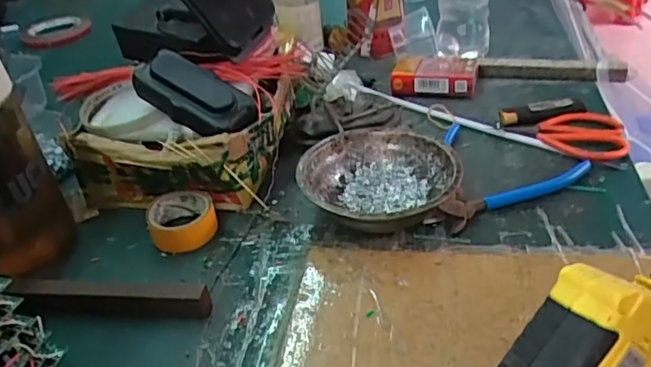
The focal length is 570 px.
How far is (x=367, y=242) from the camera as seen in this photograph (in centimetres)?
44.2

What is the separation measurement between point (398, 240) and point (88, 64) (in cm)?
69.9

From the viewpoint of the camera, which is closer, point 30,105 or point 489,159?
point 489,159

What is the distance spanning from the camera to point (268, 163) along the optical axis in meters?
0.510

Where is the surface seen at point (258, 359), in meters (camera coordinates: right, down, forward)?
(-0.042, 0.112, 0.366)

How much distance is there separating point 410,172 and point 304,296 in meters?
0.159

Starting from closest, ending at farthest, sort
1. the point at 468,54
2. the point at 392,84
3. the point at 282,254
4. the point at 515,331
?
the point at 515,331
the point at 282,254
the point at 392,84
the point at 468,54

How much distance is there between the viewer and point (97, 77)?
20.85 inches

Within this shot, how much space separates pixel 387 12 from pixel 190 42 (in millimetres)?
280

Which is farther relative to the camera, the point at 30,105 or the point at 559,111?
the point at 30,105

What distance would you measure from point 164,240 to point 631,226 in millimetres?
357

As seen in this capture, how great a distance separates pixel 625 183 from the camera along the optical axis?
1.559ft

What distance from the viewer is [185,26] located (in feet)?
1.738

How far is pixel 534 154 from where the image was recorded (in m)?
0.522

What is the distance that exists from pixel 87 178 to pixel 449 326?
328 mm

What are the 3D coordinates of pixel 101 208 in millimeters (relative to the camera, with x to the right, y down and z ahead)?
(-202, 23, 517)

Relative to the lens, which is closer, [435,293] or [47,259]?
[435,293]

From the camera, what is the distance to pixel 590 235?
42.7 centimetres

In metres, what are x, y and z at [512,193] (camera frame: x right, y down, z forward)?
(0.150, 0.008, 0.462)

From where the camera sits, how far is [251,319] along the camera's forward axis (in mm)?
395

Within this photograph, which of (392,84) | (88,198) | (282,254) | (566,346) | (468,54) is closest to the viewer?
(566,346)

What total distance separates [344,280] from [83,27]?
0.715 metres

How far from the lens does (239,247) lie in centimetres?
45.6
